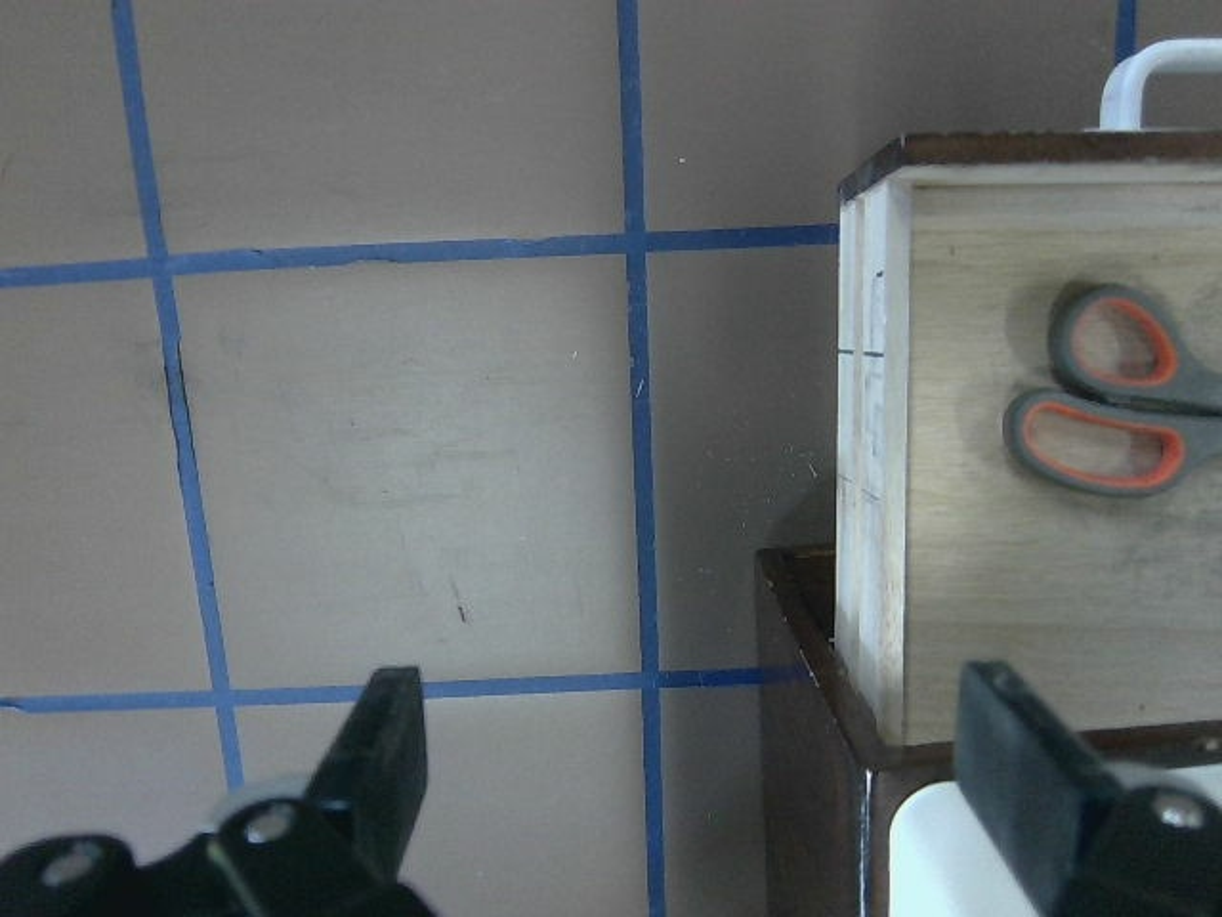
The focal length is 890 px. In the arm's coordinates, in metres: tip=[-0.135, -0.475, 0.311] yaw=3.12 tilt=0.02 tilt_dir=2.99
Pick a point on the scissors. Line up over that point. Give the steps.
Scissors: at (1148, 400)
Going straight down, the gripper lands at: (647, 406)
Gap right in the picture ≈ 0.185 m
Gap up in the picture ≈ 0.020 m
Picture right, in the arm's axes = (cos(yaw), sin(yaw)) = (cos(3.12), sin(3.12)) = (-1.000, 0.022)
Picture up, in the arm's axes = (-sin(yaw), cos(yaw)) = (-0.022, -1.000)
Move = gap right * picture right + gap up * picture up = 0.185 * (-1.000, 0.022) + 0.020 * (-0.022, -1.000) = (-0.185, -0.016) m
New position = tip + move = (-0.135, -0.475) + (-0.185, -0.016) = (-0.320, -0.491) m
Length of the move = sqrt((-0.185)^2 + (-0.016)^2) = 0.186 m
Lined up before the move (within 0.02 m)? 0.186 >= 0.02, so no
